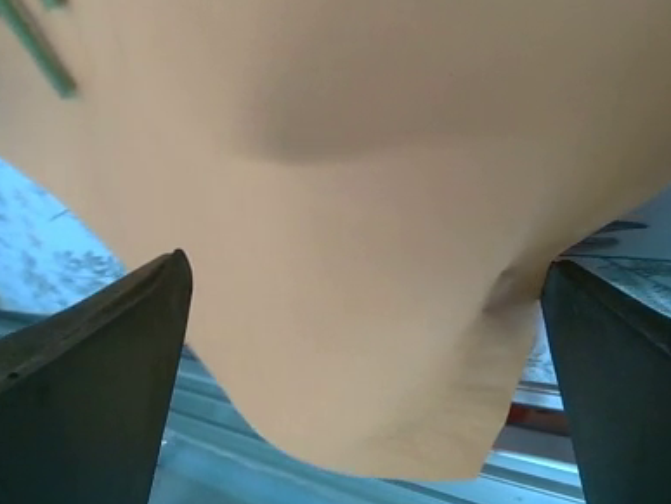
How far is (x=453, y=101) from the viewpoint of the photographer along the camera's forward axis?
13.1 cm

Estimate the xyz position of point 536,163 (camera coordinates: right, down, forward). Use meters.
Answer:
(0.039, -0.017, 0.129)

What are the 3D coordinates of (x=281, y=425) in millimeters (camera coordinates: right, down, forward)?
(-20, 67, 273)

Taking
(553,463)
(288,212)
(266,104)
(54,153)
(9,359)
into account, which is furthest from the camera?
(54,153)

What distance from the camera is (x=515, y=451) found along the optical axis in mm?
224

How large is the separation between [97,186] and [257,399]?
0.341 ft

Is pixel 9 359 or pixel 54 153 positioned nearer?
pixel 9 359

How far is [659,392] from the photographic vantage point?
8.8 centimetres

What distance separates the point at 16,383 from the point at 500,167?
93 millimetres

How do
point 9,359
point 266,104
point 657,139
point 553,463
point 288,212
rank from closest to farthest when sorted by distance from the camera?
point 9,359 → point 657,139 → point 266,104 → point 288,212 → point 553,463

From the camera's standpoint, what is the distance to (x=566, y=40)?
0.358ft

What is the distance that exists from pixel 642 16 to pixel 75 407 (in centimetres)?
10.0

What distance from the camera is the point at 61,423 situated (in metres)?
0.092

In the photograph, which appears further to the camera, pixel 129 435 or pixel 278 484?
pixel 278 484

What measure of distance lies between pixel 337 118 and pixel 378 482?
21.0cm

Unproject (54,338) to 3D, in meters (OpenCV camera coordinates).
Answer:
(-0.039, 0.012, 0.099)

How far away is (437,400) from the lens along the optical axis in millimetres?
202

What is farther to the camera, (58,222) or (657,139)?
(58,222)

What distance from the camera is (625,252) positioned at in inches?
5.39

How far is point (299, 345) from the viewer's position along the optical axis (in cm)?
23.7

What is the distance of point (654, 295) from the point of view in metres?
0.140

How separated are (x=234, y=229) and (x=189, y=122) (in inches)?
1.53

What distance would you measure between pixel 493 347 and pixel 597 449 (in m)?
0.062
